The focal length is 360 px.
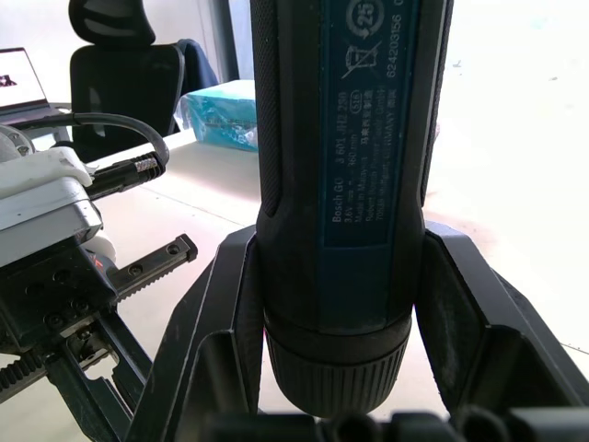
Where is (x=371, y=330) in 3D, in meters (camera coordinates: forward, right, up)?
(0.078, 0.017, -0.024)

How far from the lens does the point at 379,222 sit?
6.8cm

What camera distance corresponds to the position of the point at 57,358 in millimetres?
138

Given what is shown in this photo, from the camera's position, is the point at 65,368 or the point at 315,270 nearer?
the point at 315,270

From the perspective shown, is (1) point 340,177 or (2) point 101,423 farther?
(2) point 101,423

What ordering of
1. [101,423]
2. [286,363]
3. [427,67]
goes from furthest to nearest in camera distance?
[101,423]
[286,363]
[427,67]

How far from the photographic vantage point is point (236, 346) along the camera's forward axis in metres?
0.06

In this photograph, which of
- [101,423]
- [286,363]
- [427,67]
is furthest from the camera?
[101,423]

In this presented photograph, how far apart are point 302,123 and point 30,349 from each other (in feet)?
0.47

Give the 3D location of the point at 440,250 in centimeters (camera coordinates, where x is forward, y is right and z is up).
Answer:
(7.2, 2.9, -0.6)

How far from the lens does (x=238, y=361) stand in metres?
0.06

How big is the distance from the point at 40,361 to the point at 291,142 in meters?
0.14

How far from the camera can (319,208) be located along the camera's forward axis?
66 millimetres

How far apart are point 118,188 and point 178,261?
4.6 cm

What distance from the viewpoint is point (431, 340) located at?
76mm

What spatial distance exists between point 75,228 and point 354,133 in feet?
0.36

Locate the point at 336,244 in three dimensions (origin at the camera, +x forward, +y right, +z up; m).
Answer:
(0.069, 0.008, -0.005)

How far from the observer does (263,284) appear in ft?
0.27

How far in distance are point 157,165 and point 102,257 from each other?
0.159 ft

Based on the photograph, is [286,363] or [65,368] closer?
[286,363]

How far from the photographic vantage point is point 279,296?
0.259 feet

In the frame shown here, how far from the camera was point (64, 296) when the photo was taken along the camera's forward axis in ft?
0.46
